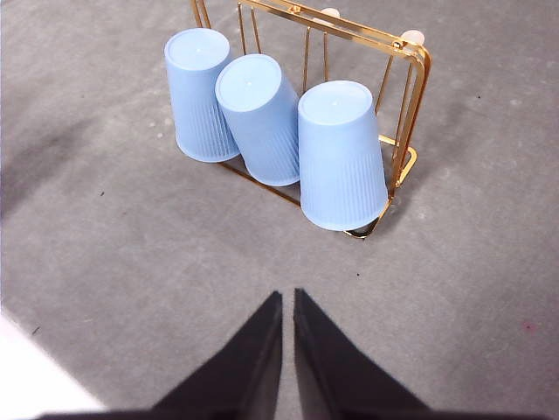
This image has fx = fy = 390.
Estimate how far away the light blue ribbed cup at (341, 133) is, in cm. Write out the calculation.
Actual size ~ 12.4 cm
Opposite edges: (340, 80), (345, 229)
Apparent size = sqrt((345 - 340)**2 + (229 - 80)**2) = 149 px
Depth = focal length * actual size / apparent size = 390 * 12.4 / 149 = 32.5 cm
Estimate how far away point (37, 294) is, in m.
0.399
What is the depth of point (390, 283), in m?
0.369
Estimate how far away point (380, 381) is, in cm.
7.4
